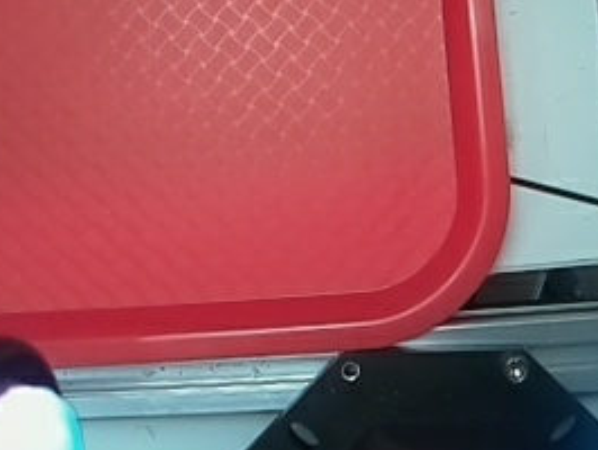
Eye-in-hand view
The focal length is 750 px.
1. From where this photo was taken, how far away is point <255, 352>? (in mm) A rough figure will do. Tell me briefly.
Point <255, 352> is at a depth of 293 mm.
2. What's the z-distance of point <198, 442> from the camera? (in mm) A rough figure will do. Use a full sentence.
Seen from the camera, point <198, 442> lies at a depth of 305 mm.
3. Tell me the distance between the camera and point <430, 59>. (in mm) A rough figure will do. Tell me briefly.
Point <430, 59> has a depth from the camera of 290 mm.
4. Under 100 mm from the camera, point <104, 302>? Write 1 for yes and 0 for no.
0
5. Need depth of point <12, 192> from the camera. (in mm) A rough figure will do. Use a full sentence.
The estimated depth of point <12, 192> from the camera is 301 mm.
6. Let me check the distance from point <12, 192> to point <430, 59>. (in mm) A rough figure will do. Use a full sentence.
The actual distance between point <12, 192> and point <430, 59> is close to 176 mm.
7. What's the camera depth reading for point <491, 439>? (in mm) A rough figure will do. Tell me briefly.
Looking through the camera, point <491, 439> is about 267 mm away.
